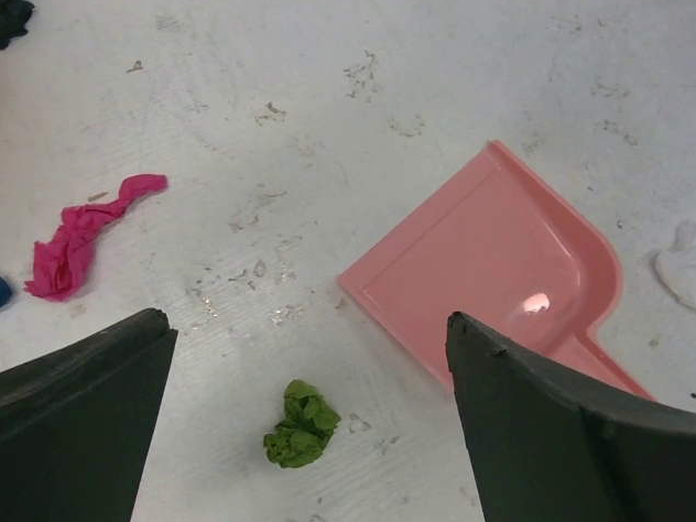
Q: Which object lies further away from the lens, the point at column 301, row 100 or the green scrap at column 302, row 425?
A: The point at column 301, row 100
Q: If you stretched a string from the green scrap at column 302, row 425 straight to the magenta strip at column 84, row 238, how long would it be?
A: 16.8 cm
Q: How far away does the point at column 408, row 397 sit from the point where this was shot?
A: 29.5 cm
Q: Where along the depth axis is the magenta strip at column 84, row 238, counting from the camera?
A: 27.1 cm
